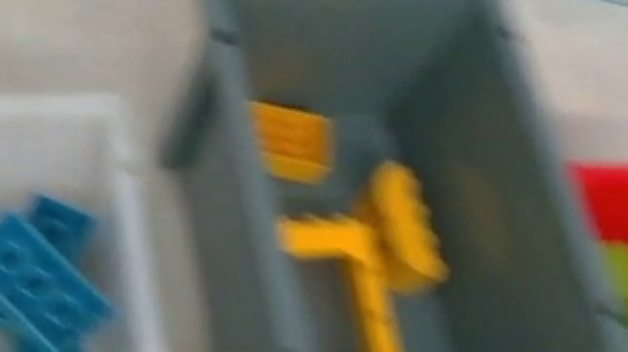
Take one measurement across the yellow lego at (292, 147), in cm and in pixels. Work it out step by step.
Actual span ≈ 3.8 cm
Edges: (292, 109), (292, 181)
Span in the image = 181 − 109 = 72 px
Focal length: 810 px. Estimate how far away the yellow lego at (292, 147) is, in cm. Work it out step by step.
Depth = focal length × actual span / span in the image = 810 × 3.8 / 72 = 42.8 cm
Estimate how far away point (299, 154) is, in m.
0.431
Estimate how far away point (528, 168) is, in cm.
36.3
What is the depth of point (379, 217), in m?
0.427
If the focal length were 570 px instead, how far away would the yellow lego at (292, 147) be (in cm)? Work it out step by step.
Depth = focal length × actual span / span in the image = 570 × 3.8 / 72 = 30.1 cm
